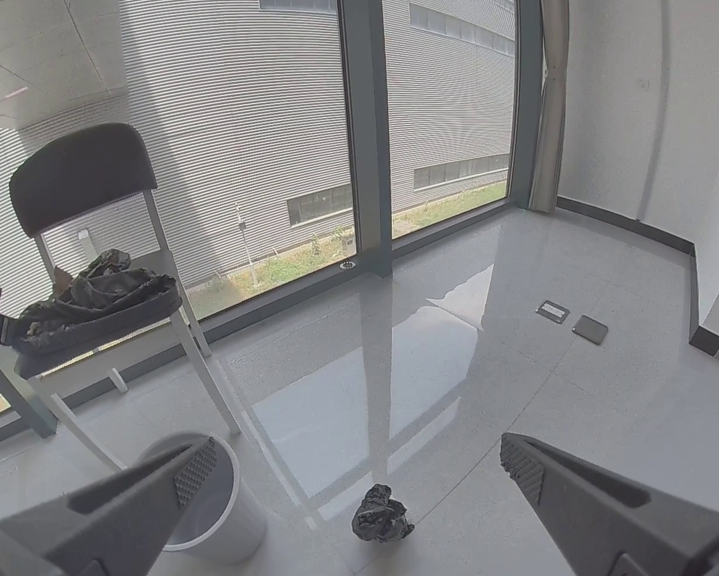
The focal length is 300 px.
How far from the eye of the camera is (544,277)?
1320 mm

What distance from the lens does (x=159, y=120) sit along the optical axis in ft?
2.444

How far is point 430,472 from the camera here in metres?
0.635

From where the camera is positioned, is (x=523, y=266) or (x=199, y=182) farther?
(x=523, y=266)

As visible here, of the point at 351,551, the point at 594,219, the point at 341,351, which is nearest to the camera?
the point at 351,551

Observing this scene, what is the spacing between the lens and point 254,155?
0.987 meters

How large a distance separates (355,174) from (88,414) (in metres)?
1.374

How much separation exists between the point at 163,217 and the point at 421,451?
40.94 inches

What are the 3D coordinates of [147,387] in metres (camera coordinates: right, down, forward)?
(-0.726, 0.339, 0.870)

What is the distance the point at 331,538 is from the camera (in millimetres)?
519

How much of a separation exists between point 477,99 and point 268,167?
1368 mm

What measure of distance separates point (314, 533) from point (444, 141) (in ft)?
5.772

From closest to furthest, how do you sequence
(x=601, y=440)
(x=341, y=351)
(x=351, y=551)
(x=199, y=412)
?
(x=351, y=551)
(x=601, y=440)
(x=199, y=412)
(x=341, y=351)

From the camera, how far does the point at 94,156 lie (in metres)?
0.564

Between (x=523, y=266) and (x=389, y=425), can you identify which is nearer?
(x=389, y=425)

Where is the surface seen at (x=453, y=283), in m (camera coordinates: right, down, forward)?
(0.423, -0.020, 1.320)

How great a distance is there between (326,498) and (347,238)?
1068 millimetres

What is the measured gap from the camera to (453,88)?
1.420m

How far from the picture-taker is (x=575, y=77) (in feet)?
5.334

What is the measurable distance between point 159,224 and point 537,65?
241.0 centimetres

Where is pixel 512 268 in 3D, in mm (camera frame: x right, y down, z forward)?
(761, -98, 1405)

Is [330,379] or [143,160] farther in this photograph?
[330,379]

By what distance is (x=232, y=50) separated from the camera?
2.572 feet
